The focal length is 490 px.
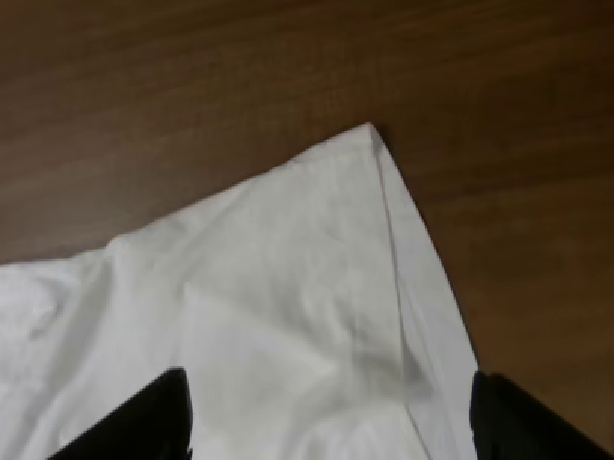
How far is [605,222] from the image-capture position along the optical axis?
0.23 meters

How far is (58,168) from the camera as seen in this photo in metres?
0.33

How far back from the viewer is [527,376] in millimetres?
238

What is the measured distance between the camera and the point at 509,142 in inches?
9.47

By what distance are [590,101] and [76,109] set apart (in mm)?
303

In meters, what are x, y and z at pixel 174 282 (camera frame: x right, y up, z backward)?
(-0.079, -0.031, -0.300)

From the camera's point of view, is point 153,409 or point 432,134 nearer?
point 153,409

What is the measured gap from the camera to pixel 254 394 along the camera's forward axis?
284mm

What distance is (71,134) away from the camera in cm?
32.4

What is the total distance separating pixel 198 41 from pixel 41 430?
0.877ft

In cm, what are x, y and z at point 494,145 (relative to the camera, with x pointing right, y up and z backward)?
(9.6, 4.3, -24.3)

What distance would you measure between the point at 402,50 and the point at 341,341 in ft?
0.53

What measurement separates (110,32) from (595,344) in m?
0.33

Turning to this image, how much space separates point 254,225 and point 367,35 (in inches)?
4.86

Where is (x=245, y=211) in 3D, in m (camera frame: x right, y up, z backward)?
(-0.035, 0.011, -0.286)

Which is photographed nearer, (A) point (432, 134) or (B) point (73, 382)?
(A) point (432, 134)

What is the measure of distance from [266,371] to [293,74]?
0.555 feet

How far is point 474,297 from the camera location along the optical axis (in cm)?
24.6

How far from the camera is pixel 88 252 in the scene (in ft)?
1.05

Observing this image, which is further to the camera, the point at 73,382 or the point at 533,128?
the point at 73,382

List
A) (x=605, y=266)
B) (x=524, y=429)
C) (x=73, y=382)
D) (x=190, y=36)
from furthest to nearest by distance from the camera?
(x=73, y=382) → (x=190, y=36) → (x=605, y=266) → (x=524, y=429)

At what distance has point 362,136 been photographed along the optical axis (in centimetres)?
26.4

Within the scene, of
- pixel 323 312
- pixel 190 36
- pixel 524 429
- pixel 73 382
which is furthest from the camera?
pixel 73 382
